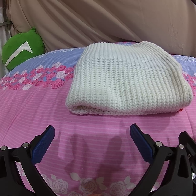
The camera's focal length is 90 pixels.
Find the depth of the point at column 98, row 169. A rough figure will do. 9 cm
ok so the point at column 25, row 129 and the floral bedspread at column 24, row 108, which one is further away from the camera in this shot The floral bedspread at column 24, row 108
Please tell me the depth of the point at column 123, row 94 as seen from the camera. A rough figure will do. 13 cm
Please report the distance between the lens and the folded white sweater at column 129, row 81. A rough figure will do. 13 cm
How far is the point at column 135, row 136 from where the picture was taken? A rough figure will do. 10 cm
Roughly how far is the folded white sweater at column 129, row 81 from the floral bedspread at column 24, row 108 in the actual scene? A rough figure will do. 23 cm
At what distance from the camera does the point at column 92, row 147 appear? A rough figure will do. 11 cm
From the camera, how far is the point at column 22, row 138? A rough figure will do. 12 cm
